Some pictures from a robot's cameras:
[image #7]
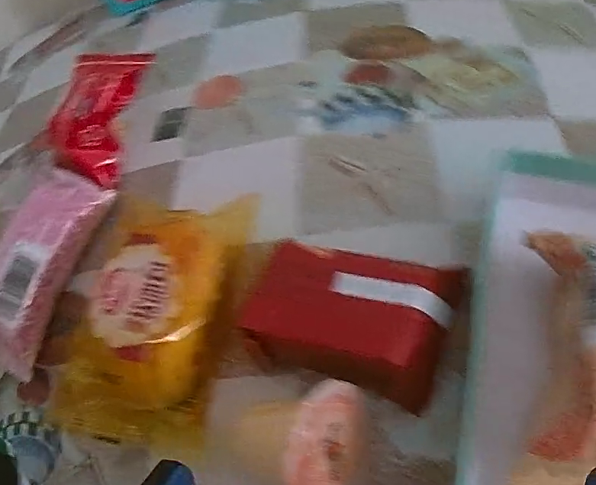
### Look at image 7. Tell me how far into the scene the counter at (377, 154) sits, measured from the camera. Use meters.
0.222 m

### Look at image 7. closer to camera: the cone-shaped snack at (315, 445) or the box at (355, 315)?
the cone-shaped snack

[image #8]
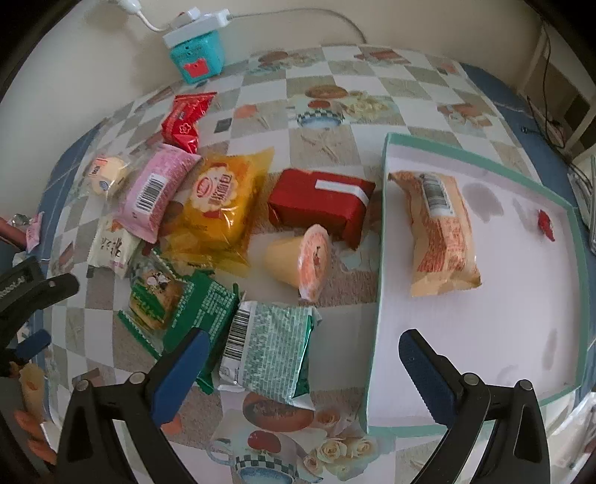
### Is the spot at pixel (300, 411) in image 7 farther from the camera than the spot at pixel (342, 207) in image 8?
no

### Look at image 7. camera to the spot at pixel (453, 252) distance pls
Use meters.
0.188 m

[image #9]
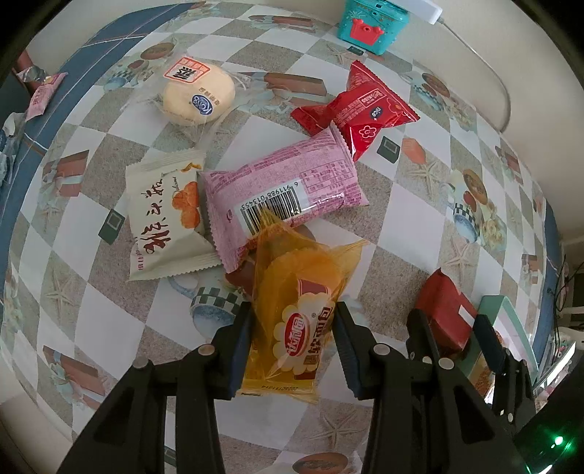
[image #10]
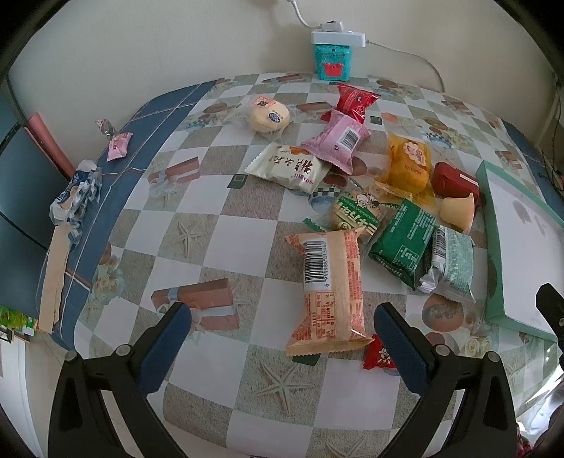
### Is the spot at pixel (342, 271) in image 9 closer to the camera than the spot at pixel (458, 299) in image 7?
yes

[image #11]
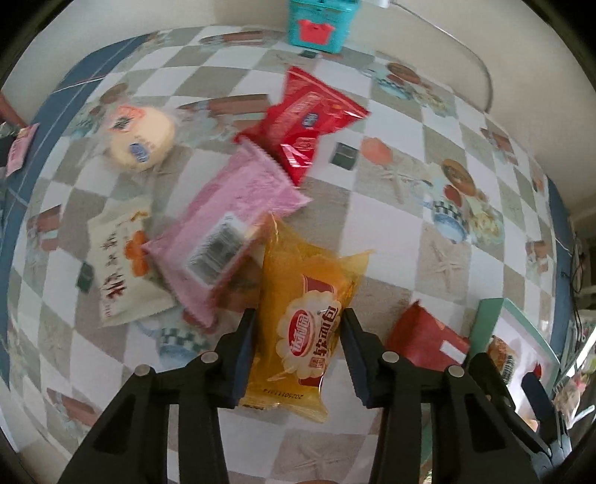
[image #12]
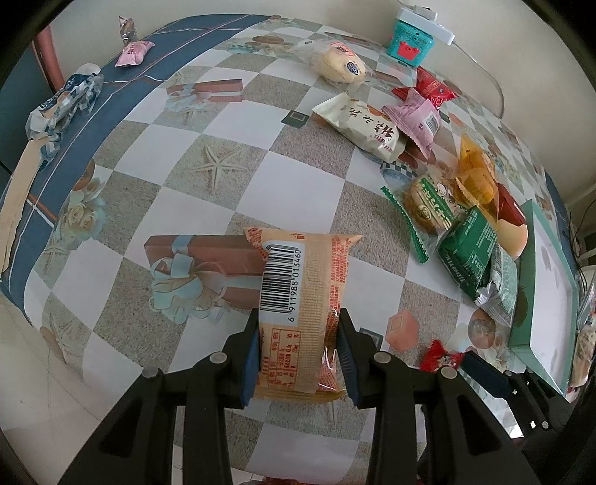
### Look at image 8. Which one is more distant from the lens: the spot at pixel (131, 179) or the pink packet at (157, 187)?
the spot at pixel (131, 179)

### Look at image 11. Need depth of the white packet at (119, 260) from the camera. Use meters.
0.120 m

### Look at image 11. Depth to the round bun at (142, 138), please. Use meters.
0.119 m

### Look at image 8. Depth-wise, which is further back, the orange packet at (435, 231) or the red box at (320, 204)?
the red box

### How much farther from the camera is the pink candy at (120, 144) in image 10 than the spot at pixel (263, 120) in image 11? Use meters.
0.199 m

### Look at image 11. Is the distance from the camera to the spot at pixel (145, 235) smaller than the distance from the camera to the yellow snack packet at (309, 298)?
no

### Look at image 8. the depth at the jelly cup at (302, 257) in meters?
0.129 m

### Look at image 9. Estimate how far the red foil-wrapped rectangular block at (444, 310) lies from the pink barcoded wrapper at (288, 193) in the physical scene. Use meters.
0.139 m

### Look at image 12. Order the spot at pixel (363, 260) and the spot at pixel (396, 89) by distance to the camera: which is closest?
the spot at pixel (363, 260)

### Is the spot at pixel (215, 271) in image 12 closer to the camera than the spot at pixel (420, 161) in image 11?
yes

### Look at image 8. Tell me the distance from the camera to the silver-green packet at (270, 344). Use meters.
0.132 m

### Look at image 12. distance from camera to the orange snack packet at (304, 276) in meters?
0.103 m

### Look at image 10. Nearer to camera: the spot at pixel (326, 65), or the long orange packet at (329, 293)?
the long orange packet at (329, 293)

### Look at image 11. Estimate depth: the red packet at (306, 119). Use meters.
0.126 m

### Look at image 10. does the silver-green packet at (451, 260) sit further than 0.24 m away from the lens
no

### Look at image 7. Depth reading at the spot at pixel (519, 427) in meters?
0.144 m

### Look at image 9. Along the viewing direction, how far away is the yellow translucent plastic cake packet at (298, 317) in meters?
0.097 m

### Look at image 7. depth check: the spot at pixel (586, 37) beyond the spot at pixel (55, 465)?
yes

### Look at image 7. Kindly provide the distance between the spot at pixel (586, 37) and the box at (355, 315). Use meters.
0.244 m

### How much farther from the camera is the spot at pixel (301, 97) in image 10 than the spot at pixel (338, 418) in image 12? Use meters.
0.222 m

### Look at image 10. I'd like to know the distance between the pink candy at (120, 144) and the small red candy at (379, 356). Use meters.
0.545 m

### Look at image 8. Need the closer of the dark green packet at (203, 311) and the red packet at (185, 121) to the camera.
the dark green packet

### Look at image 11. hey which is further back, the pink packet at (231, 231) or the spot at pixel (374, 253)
the spot at pixel (374, 253)

